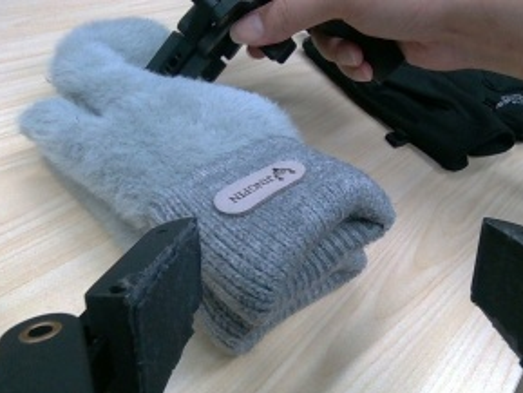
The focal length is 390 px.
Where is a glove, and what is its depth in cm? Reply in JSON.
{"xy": [178, 145], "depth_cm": 17.4}
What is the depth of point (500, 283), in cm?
9.0
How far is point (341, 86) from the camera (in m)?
0.34
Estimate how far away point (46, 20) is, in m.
0.32
